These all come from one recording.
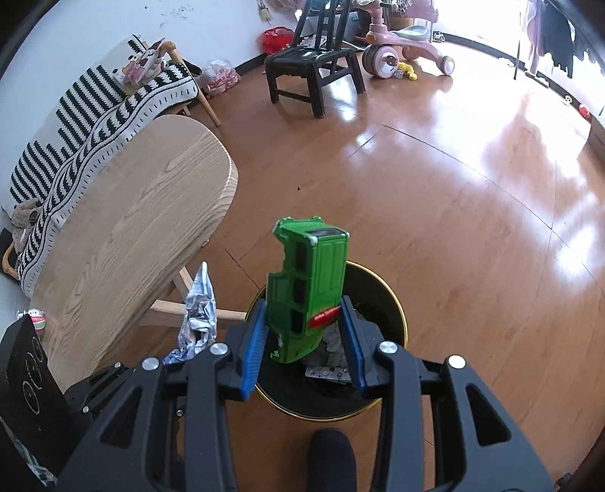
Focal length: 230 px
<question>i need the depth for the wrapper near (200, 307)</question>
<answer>The depth is 16.3 cm.</answer>
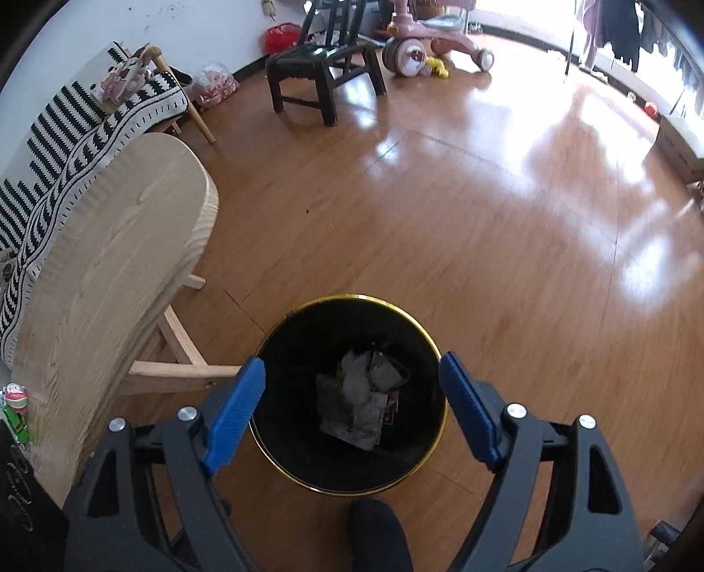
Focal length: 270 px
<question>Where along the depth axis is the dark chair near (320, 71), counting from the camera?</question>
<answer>I'd say 73.8 cm.</answer>
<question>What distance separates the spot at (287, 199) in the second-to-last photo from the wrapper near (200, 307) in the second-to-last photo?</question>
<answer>Roughly 66.1 cm.</answer>
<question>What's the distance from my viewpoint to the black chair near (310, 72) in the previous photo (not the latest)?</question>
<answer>80.3 cm from the camera.</answer>
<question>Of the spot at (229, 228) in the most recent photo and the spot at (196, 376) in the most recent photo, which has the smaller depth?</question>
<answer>The spot at (196, 376) in the most recent photo is in front.</answer>
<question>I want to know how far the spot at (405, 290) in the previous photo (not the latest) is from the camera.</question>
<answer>The depth is 55.8 cm.</answer>
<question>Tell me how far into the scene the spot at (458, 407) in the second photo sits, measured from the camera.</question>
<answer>Around 8.7 cm.</answer>
